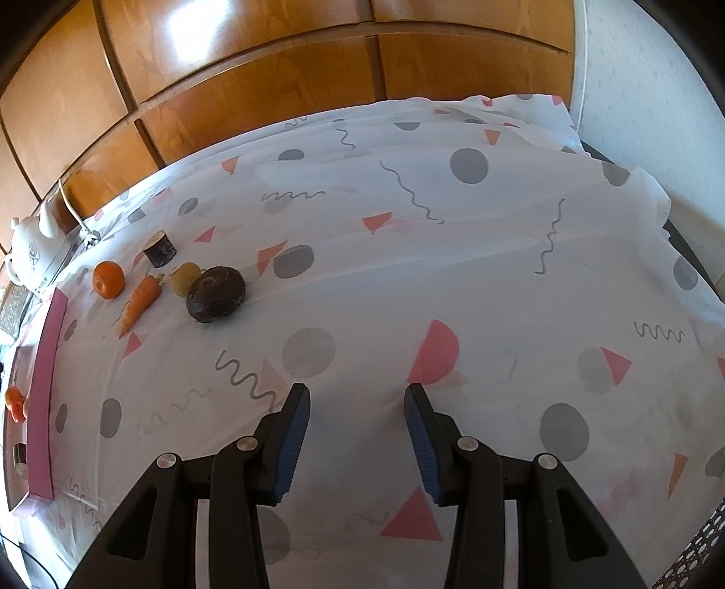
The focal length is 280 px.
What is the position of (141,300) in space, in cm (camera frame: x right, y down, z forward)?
(-18.3, -1.3, 18.6)

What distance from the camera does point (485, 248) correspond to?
0.555ft

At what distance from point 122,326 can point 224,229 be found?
0.439 feet

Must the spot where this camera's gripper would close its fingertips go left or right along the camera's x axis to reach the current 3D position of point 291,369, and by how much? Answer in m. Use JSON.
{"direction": "left", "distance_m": 0.035}

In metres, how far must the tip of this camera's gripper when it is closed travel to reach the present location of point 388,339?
0.033

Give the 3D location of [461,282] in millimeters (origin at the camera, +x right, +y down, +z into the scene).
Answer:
(63, -20, 158)

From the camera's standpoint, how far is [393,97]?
32.7 cm

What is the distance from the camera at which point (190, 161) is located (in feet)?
1.108

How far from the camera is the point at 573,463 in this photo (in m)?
0.088

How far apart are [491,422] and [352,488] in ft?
0.226

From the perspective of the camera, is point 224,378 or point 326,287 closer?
point 224,378

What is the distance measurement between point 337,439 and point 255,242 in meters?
0.168

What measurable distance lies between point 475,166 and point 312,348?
7.15 inches

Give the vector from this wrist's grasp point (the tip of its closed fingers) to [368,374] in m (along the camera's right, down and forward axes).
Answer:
(0.005, -0.008, 0.006)

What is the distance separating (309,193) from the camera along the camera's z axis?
24.4 cm

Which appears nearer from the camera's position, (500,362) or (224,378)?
(500,362)

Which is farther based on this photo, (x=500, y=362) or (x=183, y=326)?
(x=183, y=326)

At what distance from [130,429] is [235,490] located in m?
0.146

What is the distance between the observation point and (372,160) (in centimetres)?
21.2

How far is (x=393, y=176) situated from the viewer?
0.213m

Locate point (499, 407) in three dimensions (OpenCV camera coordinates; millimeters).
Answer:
(67, 43, 114)

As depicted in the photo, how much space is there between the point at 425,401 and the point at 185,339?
0.161 metres

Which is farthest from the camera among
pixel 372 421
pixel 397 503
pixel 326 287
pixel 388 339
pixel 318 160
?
pixel 318 160

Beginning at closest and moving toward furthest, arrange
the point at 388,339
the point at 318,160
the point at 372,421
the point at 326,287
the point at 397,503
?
the point at 397,503 → the point at 372,421 → the point at 388,339 → the point at 326,287 → the point at 318,160

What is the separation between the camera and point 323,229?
20.7 cm

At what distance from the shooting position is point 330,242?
0.644ft

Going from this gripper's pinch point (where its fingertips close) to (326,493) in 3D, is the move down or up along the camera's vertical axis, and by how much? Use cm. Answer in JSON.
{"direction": "down", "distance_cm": 4.1}
